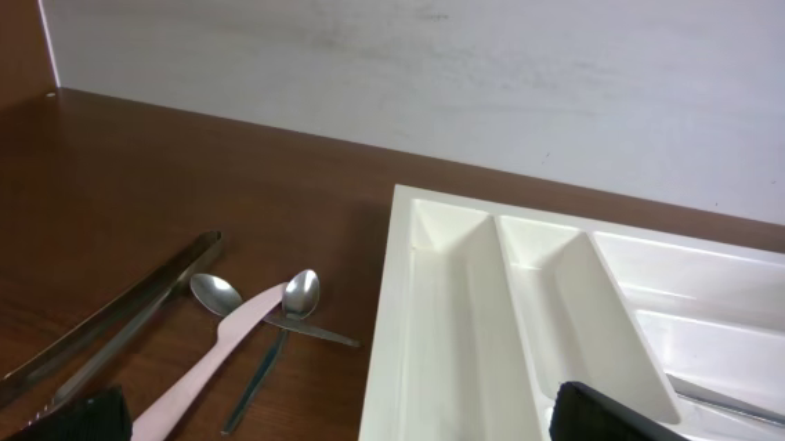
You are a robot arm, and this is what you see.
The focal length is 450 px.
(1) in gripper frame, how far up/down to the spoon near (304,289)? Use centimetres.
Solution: down: 9.9 centimetres
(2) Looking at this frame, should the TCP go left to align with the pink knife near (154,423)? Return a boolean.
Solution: true
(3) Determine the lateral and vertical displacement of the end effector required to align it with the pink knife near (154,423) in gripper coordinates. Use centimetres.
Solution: left: 10.6 centimetres and down: 12.5 centimetres
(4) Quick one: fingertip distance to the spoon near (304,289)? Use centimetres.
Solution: 23.6 centimetres
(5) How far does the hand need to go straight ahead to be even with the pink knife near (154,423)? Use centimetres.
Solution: 11.1 centimetres
